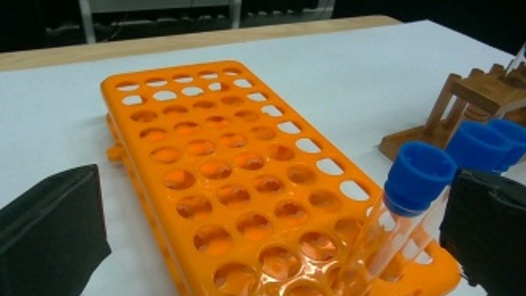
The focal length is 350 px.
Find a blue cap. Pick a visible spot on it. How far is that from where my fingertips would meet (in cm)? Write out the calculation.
Where the fingertips would meet: pixel (269, 189), depth ~ 11.4 cm
Blue cap: pixel (423, 169), depth ~ 10.1 cm
Ahead = object depth - fingertip depth = 10.1 - 11.4 = -1.3 cm
Right of the fingertips ~ 4.4 cm
Down from the fingertips ~ -0.6 cm
Straight-line distance = sqrt(ahead**2 + right**2 + down**2) = sqrt((-1.3)**2 + 4.4**2 + (-0.6)**2) = 4.6 cm
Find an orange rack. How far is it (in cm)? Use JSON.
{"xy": [258, 198], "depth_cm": 18.6}
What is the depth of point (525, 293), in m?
0.062
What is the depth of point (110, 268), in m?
0.199
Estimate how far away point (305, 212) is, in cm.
18.3
